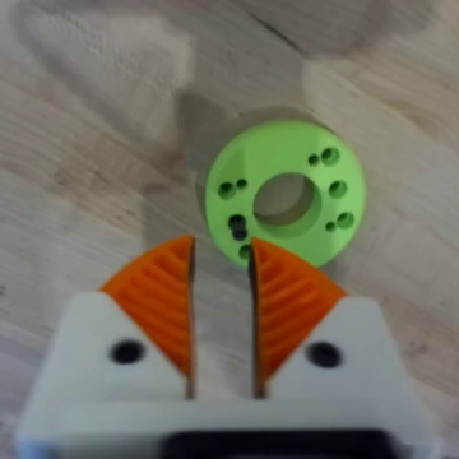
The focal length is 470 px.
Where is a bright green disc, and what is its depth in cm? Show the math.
Location: (282, 147)
Endpoints: (205, 193), (365, 193)
Size in the image = 365 − 205 = 160 px
Actual size ≈ 8.8 cm
Distance = focal length × actual size / size in the image = 470 × 8.8 / 160 = 25.9 cm
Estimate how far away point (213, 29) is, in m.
0.23
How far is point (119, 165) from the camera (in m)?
0.26
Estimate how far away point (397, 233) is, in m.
0.29
